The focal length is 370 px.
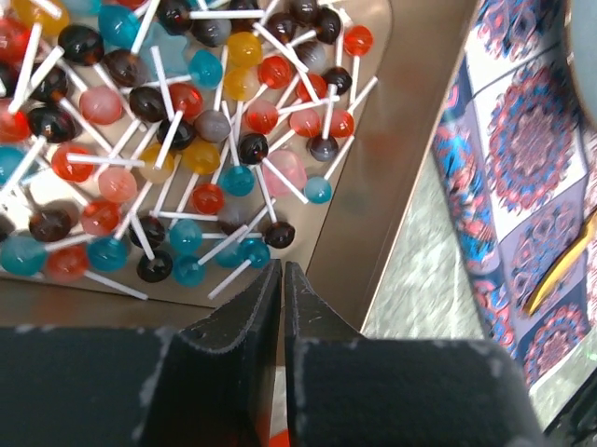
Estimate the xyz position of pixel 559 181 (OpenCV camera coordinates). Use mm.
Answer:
(217, -37, 299)

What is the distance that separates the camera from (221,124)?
0.504 ft

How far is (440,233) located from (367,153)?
0.345ft

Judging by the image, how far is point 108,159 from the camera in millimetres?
141

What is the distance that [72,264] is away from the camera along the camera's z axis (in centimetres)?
14.5

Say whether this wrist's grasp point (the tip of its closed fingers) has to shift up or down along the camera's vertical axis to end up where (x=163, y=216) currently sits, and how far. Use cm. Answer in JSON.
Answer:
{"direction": "up", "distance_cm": 2.2}

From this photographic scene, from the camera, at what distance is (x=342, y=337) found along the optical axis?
7.6 cm

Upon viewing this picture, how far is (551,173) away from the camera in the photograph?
293 mm

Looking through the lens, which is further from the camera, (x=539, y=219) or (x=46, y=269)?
(x=539, y=219)

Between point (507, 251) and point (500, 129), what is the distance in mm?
98

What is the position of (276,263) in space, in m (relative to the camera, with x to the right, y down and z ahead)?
(-0.008, 0.014, 0.141)

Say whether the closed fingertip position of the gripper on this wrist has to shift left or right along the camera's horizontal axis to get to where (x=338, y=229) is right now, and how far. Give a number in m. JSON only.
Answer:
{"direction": "right", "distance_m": 0.026}

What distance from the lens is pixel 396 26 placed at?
177 millimetres

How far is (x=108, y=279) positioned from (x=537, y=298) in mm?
340

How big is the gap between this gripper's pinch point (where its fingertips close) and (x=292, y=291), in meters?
0.043

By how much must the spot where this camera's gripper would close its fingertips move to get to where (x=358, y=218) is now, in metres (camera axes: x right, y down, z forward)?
(0.035, -0.021, 0.023)

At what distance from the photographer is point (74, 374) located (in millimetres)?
31

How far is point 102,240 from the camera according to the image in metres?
0.148

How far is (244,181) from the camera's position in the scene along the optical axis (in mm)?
166

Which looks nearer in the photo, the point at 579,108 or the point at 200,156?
the point at 200,156

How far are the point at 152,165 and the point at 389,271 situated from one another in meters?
0.158

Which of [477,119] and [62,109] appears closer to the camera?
[62,109]

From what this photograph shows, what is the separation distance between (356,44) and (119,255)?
0.471ft

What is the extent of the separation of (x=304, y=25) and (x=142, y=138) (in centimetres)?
8.6

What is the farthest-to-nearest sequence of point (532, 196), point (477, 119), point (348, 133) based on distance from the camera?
point (532, 196)
point (477, 119)
point (348, 133)

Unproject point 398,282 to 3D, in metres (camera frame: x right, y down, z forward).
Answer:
(0.067, 0.038, 0.242)

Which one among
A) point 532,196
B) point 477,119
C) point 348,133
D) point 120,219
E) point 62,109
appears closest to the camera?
point 62,109
